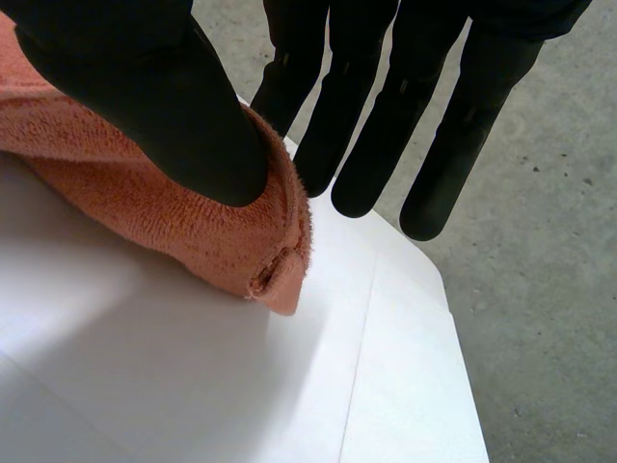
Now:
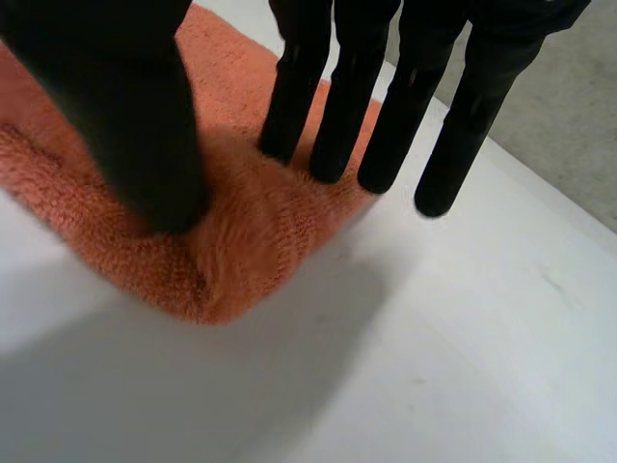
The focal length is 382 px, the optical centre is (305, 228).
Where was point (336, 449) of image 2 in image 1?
out of view
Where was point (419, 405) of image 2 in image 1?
out of view
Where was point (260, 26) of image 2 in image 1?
out of view
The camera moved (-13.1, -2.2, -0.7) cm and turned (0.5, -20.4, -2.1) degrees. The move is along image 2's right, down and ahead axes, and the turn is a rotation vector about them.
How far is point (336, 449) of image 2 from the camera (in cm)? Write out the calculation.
Match in image 1: out of view, so can't triangulate
Depth ~ 11.0 cm
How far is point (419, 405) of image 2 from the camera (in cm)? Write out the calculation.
Match in image 1: out of view, so can't triangulate
Depth ~ 13.5 cm
